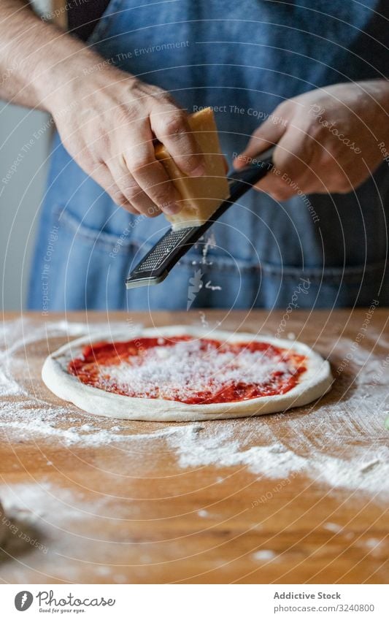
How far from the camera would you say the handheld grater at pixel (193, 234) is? approx. 37.4 inches
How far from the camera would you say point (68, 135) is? approx. 38.2 inches
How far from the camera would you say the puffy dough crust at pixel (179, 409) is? approx. 36.2 inches
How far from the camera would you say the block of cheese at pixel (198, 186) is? approx. 37.8 inches
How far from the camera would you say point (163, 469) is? approx. 33.4 inches
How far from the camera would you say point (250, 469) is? approx. 33.4 inches
